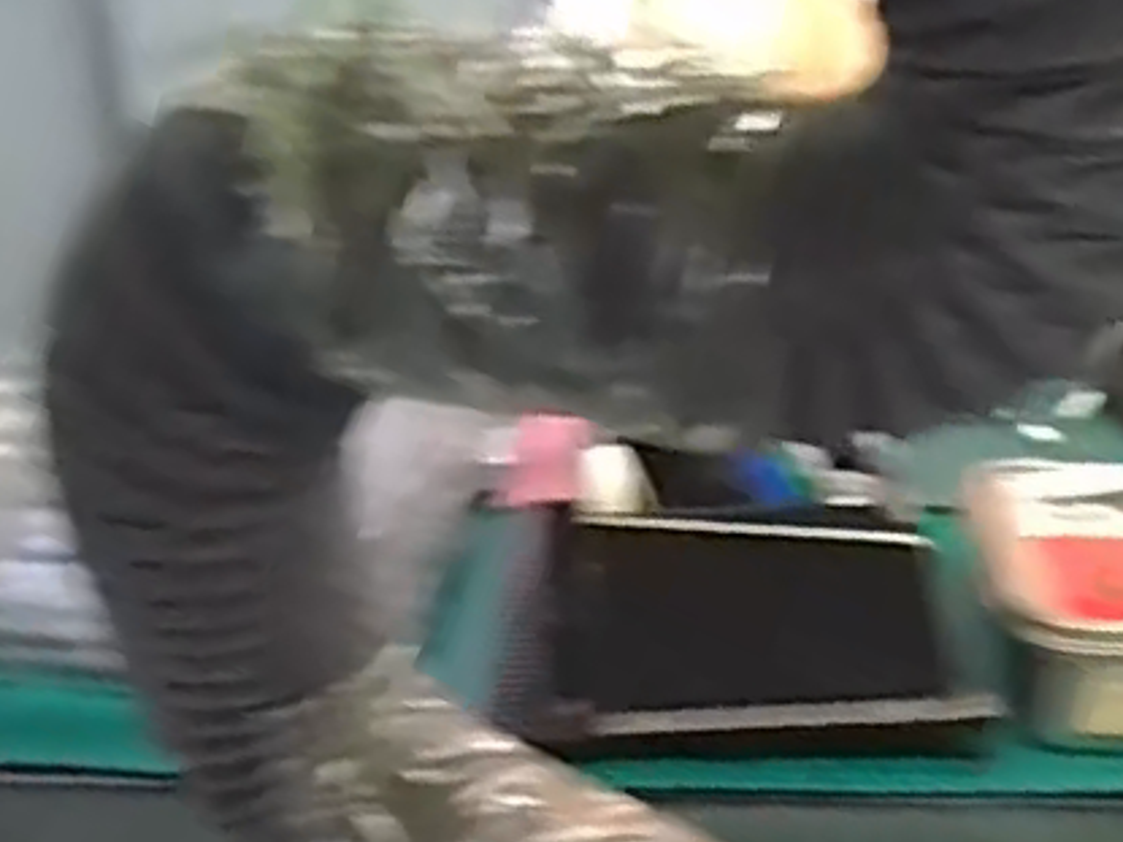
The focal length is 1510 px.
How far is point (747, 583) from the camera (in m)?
0.777
